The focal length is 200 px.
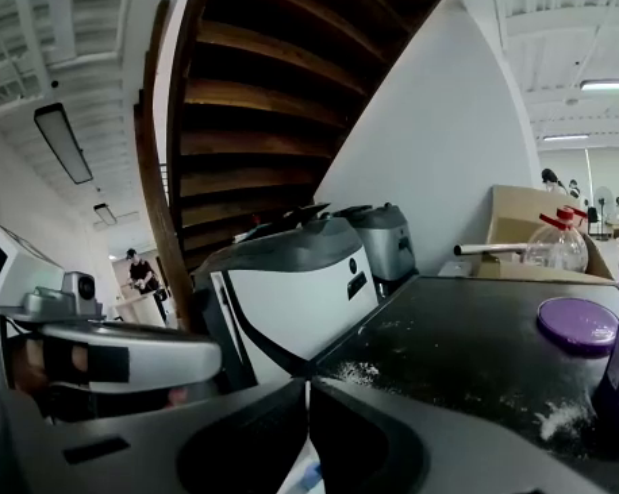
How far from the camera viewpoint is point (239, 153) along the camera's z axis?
1.160m

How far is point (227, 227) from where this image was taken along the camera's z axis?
168.6cm

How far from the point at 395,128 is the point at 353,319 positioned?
1.352 meters

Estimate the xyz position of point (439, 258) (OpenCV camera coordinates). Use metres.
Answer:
(0.925, 0.059, 1.312)

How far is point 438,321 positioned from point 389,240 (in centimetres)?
78.1

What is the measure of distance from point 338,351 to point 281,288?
0.236 metres

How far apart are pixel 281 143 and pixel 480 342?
4.778 feet

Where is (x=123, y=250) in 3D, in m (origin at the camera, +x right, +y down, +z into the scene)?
(-4.245, -0.074, 3.760)

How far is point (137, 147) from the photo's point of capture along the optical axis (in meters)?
1.125

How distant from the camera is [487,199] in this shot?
104.0 centimetres

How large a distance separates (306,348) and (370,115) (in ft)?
5.215

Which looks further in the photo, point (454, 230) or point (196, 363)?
point (454, 230)

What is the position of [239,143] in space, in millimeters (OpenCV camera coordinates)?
(-406, -622, 1145)

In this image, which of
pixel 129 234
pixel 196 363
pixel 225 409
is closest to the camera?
pixel 225 409

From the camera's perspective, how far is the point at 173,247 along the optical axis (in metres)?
1.256

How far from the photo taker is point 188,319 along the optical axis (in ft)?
4.172

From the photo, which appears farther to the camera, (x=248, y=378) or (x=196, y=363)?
(x=248, y=378)

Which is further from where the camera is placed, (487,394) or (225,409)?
(487,394)

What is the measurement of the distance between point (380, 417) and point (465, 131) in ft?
5.131

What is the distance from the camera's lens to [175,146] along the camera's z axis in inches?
35.57

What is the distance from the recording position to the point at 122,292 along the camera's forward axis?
3.453m

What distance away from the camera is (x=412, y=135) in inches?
48.95

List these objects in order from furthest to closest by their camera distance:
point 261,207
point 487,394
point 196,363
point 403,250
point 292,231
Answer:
point 261,207
point 403,250
point 292,231
point 487,394
point 196,363
